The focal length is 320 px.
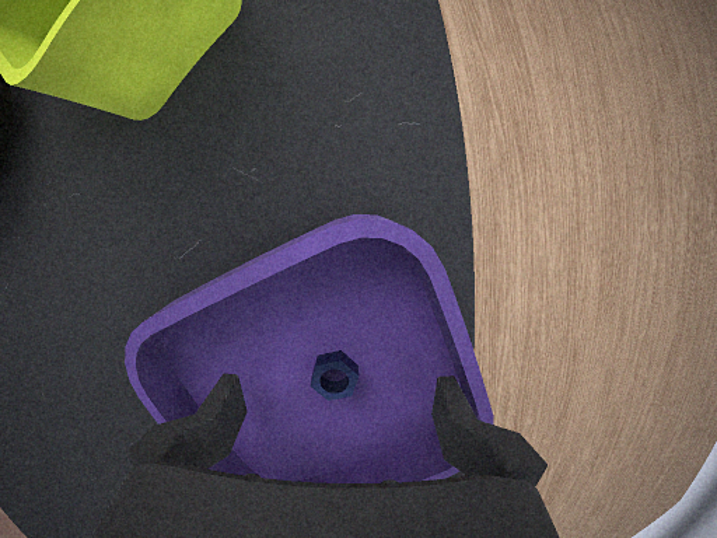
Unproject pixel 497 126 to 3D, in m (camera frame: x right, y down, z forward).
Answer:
(0.475, -0.485, 0.951)

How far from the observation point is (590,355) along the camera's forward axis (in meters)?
1.180

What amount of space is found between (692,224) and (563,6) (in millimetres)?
1336

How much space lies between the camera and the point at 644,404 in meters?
1.319

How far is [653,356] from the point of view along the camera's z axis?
1.234 m

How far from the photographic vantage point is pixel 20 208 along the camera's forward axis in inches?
4.64

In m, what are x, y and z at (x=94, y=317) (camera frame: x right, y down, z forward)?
(-0.148, 0.027, 0.136)

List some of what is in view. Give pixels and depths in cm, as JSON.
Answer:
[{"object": "tray", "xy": [304, 324], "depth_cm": 13.8}, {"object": "nut", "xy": [335, 385], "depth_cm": 14.1}]

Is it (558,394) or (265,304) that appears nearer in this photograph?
(265,304)

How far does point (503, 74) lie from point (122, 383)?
125.2 centimetres

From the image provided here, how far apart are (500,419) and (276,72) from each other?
1489 mm

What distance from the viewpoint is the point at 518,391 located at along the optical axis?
1189 millimetres

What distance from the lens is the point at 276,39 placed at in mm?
113

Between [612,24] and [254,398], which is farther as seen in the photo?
[612,24]

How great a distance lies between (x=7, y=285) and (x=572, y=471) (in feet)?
7.686

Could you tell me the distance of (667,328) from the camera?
1202 millimetres

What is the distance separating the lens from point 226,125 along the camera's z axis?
0.395 ft
